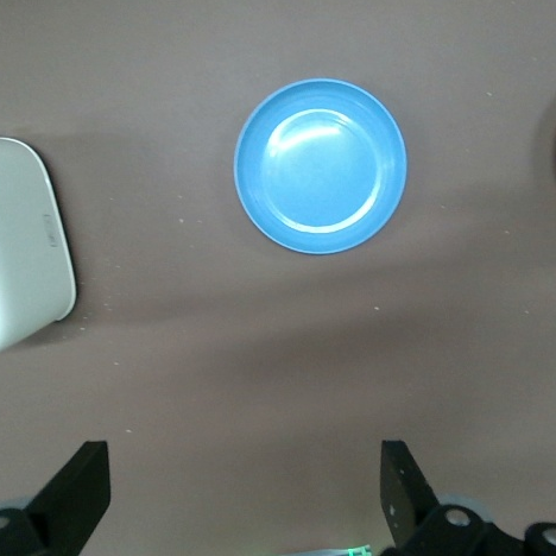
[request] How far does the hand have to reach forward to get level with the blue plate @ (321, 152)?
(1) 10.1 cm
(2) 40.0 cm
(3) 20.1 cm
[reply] (2) 40.0 cm
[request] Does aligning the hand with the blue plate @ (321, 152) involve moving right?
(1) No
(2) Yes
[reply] (2) Yes
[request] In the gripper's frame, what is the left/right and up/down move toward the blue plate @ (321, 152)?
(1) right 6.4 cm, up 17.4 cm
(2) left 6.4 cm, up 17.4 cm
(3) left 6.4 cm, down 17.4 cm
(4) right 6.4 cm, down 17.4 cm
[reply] (1) right 6.4 cm, up 17.4 cm
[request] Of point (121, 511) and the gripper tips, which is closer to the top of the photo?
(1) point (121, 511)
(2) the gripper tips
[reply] (2) the gripper tips
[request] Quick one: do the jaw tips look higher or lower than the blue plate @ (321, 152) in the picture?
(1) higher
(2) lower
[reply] (2) lower
